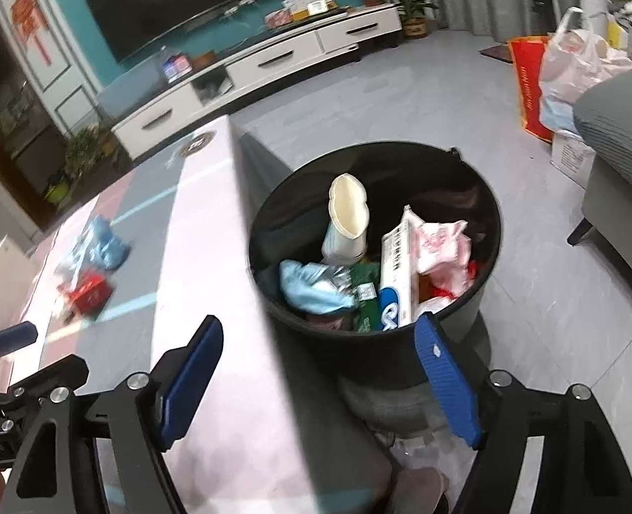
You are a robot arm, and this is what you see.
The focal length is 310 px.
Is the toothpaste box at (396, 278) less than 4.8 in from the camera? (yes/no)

no

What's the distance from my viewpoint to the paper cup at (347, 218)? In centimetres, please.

30.7 cm

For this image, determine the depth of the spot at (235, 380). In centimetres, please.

21.0 cm

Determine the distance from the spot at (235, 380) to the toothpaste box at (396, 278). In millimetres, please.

177 mm

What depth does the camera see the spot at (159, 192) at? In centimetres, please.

44.7 cm

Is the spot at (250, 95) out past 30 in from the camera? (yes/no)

yes

